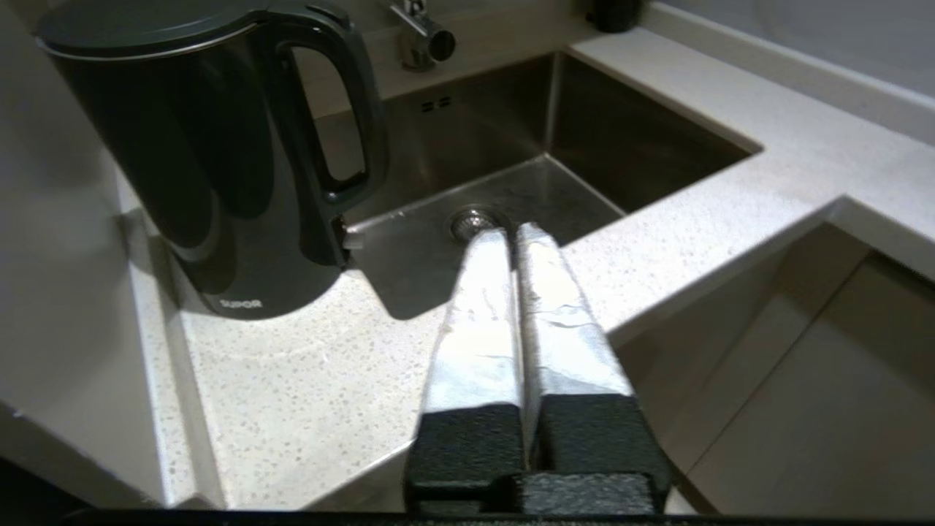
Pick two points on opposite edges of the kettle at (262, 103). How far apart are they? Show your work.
True size ≈ 17.4 cm
Opposite edges: (133, 186), (362, 40)
Size in pixels = √((362 - 133)² + (186 - 40)²) = 272 px
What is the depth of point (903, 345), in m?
0.547
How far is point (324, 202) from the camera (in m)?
0.371
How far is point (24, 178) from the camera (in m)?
0.275
